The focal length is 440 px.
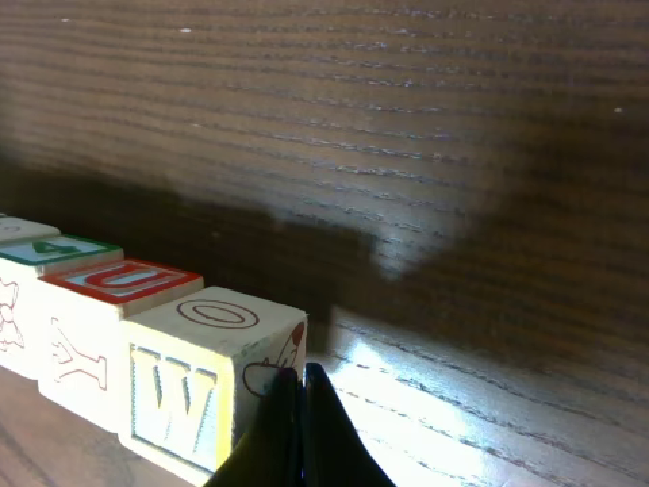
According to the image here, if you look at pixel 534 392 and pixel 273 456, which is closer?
pixel 273 456

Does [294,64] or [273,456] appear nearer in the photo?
[273,456]

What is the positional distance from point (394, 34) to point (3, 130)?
0.479ft

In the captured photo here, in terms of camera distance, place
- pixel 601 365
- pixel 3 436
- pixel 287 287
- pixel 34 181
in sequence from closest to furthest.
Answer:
1. pixel 601 365
2. pixel 287 287
3. pixel 34 181
4. pixel 3 436

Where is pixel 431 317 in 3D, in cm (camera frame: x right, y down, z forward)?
(2.5, 1.8, 10.7)

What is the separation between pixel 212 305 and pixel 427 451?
65 mm

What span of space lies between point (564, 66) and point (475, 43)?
0.018 metres

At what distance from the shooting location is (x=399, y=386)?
0.113m

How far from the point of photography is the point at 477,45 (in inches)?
3.74

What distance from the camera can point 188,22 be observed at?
11.9 centimetres

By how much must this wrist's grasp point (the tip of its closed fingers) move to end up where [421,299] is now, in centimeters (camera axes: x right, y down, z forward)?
(3.1, -2.1, 1.3)

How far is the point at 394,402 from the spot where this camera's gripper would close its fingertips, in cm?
3.3

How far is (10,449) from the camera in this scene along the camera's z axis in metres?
0.184

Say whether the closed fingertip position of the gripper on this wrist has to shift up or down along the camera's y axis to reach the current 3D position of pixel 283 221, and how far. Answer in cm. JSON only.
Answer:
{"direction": "up", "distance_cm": 4.0}

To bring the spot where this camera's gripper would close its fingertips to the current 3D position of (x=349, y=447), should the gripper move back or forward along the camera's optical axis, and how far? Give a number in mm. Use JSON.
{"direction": "back", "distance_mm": 32}

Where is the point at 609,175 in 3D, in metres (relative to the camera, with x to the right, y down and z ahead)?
(0.056, -0.013, 0.091)

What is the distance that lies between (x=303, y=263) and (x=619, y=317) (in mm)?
70

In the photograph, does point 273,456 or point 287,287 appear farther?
point 287,287

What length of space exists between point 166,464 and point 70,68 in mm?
125

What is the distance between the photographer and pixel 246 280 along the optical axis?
125 mm

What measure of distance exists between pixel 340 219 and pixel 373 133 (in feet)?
0.074

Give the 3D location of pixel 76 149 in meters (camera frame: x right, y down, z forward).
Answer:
(-0.084, -0.032, 0.141)

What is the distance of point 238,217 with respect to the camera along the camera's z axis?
122mm

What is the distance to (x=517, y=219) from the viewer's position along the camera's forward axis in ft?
0.321

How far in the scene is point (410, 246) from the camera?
0.107m

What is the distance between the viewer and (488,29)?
0.307 feet

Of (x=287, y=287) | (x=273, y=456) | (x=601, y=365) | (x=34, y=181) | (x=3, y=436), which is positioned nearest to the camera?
(x=273, y=456)
